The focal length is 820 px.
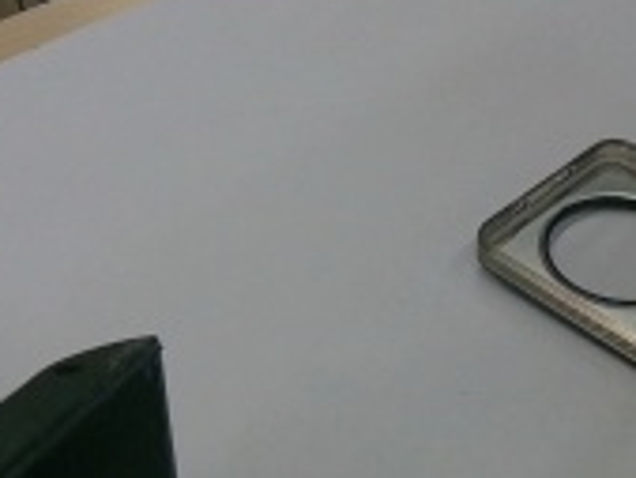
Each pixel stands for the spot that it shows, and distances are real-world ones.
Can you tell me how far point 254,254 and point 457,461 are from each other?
0.11m

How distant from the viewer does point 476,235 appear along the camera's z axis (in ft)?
0.93

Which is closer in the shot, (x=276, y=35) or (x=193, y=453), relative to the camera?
(x=193, y=453)

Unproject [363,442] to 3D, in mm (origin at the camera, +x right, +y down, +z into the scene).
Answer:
(13, 56, 221)

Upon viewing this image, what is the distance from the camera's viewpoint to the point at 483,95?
35.3 cm

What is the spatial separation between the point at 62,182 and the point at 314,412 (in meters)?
0.16

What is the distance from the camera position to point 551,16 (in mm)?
401

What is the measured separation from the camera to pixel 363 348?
24.9cm

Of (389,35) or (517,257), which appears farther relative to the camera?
(389,35)

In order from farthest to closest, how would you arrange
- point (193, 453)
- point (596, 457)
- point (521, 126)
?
point (521, 126), point (193, 453), point (596, 457)

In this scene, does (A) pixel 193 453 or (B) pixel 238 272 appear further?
(B) pixel 238 272

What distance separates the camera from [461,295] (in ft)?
0.85

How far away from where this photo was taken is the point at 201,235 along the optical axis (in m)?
0.30

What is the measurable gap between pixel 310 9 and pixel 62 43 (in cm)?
12.4

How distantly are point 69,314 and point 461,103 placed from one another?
0.18 m

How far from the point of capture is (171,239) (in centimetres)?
30.5

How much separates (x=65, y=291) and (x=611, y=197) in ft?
0.63

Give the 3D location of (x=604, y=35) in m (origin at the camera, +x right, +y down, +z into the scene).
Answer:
(0.136, -0.097, 0.381)

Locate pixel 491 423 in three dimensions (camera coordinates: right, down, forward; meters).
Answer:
(0.048, 0.051, 0.219)

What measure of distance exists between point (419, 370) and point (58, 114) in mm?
222

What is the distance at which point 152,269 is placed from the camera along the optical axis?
0.29m

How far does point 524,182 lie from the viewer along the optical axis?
11.88 inches

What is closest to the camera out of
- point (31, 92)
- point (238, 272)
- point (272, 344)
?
point (272, 344)
